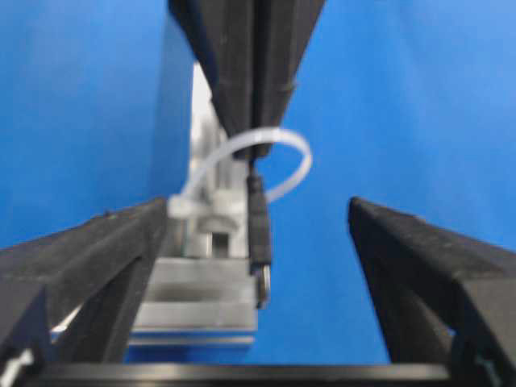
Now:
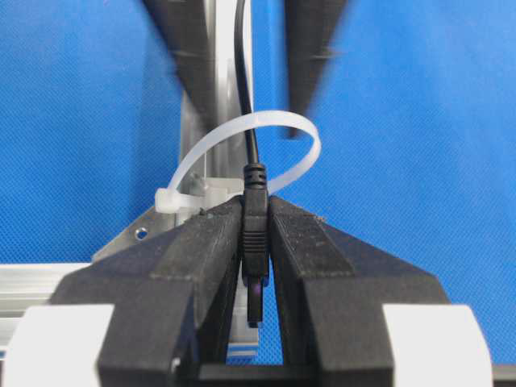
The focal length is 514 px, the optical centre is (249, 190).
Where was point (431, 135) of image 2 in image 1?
[409, 162]
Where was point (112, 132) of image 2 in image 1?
[128, 152]
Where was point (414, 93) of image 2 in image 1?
[394, 125]
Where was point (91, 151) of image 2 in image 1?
[109, 168]
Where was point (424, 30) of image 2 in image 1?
[403, 71]
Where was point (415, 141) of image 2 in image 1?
[395, 166]
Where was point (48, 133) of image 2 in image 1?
[72, 151]
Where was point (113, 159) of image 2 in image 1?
[128, 175]
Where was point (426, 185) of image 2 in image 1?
[404, 204]
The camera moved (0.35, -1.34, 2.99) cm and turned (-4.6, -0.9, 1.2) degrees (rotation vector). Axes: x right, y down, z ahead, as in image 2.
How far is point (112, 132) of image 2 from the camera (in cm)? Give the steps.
Match in image 1: (128, 152)
Lens distortion: small
Without the rotation = (128, 152) rotated by (4.6, 0.9, -1.2) degrees = (134, 113)
Parallax in x = 134 − 112 = 22 px
Pixels from centre = 134 − 249 = -115 px
Depth = (focal length × move right − pixels from centre × move ahead) ÷ parallax = (514 × 0.35 − (-115) × 2.99) ÷ 22 = (179.9 − (-343.85)) ÷ 22 = 523.75 ÷ 22 = 23.8 cm
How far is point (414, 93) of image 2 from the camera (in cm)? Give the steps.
Match in image 1: (394, 125)
Lens distortion: small
Without the rotation = (394, 125) rotated by (4.6, 0.9, -1.2) degrees = (403, 79)
Parallax in y = 79 − 93 = -14 px
Pixels from centre = 79 − 190 = -111 px
Depth = (focal length × move down − pixels from centre × move ahead) ÷ parallax = (514 × (-1.34) − (-111) × 2.99) ÷ (-14) = (-688.76 − (-331.89)) ÷ (-14) = -356.87 ÷ (-14) = 25.5 cm
